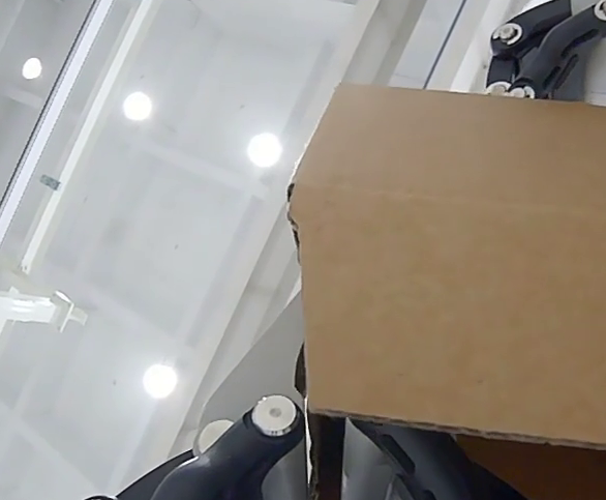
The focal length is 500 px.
Please report the distance between the lens and the carton at pixel (541, 317). (in centimeters) Answer: Around 6 centimeters.
distance camera pixel (385, 382)
(in centimeters) Answer: 6 centimeters or so.
In this picture, how far from the camera is pixel (565, 186) in centimeters? Answer: Approximately 9 centimeters.
what is distance of pixel (416, 248) to the camera
(in centimeters) Answer: I'd estimate 7 centimeters.
Can you tell how far pixel (125, 443) is from the camera in centimeters? Answer: 395 centimeters from the camera.
How far into the scene is pixel (410, 34), counting from the camera in centimeters? Answer: It's about 398 centimeters away.
How far does pixel (187, 148) lie from the point of view of this shot in centimeters? Answer: I'd say 410 centimeters.
